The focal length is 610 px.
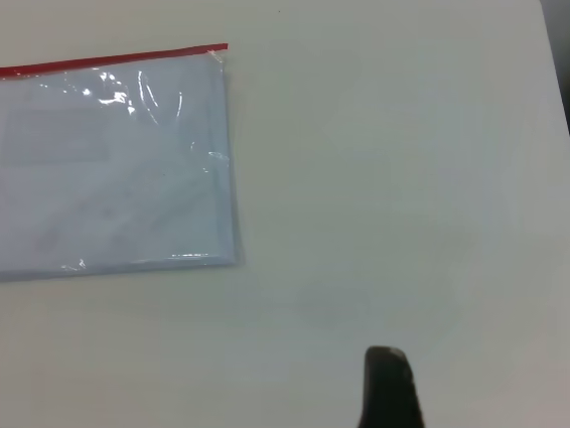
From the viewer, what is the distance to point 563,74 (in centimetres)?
95.4

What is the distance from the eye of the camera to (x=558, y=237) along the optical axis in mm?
550

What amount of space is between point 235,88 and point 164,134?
90 mm

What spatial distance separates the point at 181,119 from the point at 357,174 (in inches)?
6.87

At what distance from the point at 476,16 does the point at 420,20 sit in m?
0.066

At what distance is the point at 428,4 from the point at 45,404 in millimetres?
561

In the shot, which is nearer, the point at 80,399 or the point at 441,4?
the point at 80,399

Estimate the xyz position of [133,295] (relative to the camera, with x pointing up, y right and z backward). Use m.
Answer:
(-0.066, -0.123, -0.496)

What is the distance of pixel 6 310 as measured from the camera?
483 millimetres

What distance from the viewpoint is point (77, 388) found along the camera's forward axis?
0.456m

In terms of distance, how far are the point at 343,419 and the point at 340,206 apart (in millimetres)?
186

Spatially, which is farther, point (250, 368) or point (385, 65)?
point (385, 65)

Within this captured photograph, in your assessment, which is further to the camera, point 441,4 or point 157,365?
point 441,4

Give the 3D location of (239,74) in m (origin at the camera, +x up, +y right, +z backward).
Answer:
(0.142, -0.046, -0.624)

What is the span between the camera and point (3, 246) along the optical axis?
510 millimetres

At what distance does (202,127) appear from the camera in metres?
0.582

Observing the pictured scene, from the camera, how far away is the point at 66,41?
632 millimetres

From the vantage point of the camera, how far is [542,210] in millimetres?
563

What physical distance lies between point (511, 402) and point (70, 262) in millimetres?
366

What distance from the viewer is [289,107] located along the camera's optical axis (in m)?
0.606

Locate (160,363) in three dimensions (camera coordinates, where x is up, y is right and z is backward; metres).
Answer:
(-0.114, -0.095, -0.470)
